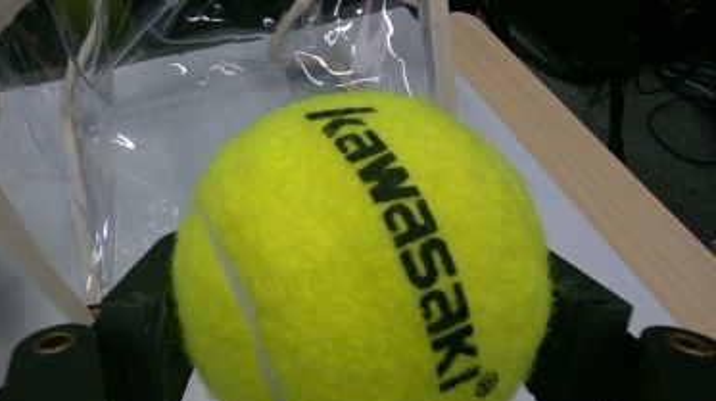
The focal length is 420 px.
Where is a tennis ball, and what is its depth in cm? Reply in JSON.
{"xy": [363, 275], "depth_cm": 5.3}
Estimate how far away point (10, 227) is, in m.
0.150
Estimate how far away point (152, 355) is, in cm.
6.9
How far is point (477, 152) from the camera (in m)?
0.064
